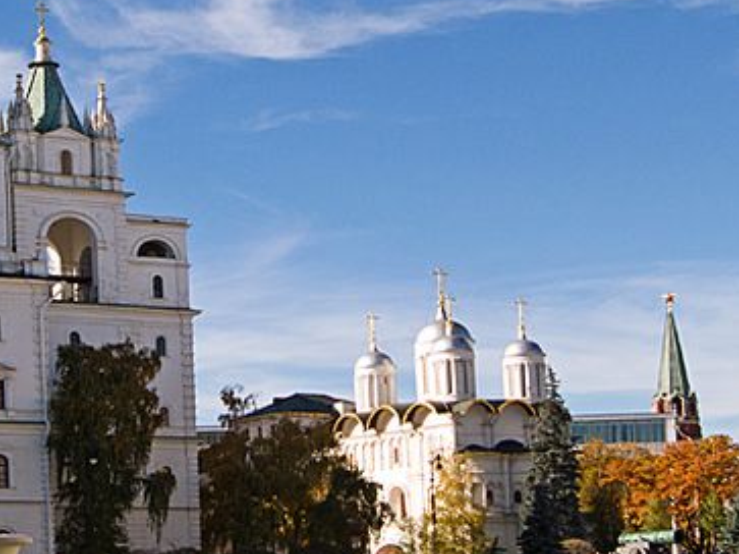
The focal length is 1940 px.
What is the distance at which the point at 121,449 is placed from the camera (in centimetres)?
6842

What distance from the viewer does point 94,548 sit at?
67230mm

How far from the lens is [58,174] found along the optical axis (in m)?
75.1

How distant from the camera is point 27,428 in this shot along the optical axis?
68743 millimetres

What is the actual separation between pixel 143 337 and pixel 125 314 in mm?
1176

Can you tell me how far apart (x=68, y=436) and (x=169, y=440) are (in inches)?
242

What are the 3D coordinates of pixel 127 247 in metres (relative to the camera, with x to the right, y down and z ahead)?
(-9.50, -1.13, 75.78)

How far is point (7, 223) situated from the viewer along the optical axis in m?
71.1

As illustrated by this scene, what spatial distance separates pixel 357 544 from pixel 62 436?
47.6ft

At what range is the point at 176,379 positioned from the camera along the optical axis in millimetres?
74426

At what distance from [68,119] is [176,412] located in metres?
12.4

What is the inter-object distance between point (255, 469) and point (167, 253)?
9.19 meters

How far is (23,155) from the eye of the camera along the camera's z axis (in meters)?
74.4

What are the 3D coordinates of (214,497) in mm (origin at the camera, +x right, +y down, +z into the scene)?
(-6025, 8541, 75804)

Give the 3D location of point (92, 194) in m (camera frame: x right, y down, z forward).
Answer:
(-10.80, -3.19, 75.18)

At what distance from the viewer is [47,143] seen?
247ft

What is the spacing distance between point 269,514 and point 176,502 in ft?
12.1

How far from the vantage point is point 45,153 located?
75066 millimetres
